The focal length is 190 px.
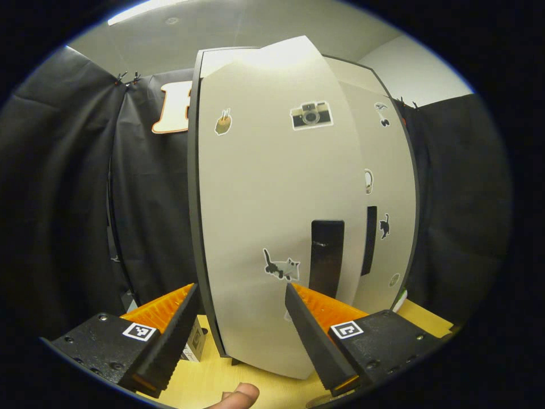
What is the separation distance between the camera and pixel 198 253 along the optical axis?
28.6 centimetres

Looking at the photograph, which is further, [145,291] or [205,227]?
[145,291]

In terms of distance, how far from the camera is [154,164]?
562mm

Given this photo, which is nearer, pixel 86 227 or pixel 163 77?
pixel 86 227

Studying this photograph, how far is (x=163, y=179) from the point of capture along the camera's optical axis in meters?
0.575

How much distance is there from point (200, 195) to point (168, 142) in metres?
0.459

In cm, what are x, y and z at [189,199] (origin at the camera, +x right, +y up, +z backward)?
(-14.1, 1.1, -28.6)

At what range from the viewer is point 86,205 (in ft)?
1.214

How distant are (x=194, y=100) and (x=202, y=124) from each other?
0.075 metres

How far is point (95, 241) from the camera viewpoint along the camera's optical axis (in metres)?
0.395

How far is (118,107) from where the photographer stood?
458 mm

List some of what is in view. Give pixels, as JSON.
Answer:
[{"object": "black handle", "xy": [326, 250]}]

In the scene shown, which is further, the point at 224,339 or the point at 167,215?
the point at 167,215

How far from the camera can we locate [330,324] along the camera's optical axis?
84mm

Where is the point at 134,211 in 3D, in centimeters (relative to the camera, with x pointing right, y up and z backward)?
(-51.1, -2.7, -53.7)

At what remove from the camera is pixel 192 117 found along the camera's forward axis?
0.280 meters

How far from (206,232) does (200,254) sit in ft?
0.158

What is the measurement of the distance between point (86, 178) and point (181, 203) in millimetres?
389
